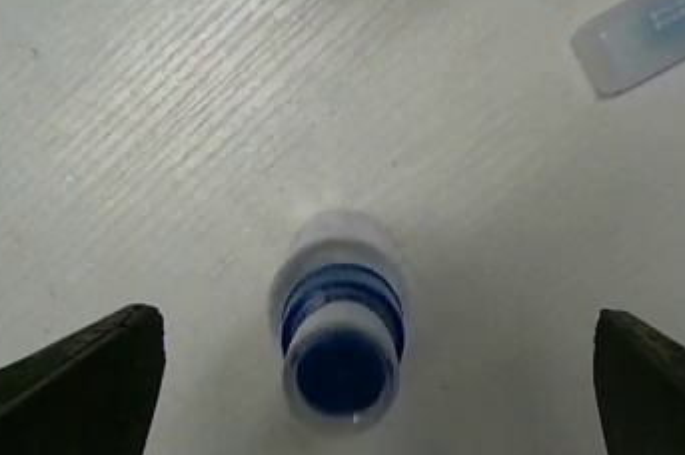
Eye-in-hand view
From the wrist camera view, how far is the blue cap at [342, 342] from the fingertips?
Around 3.4 centimetres, I'd say.
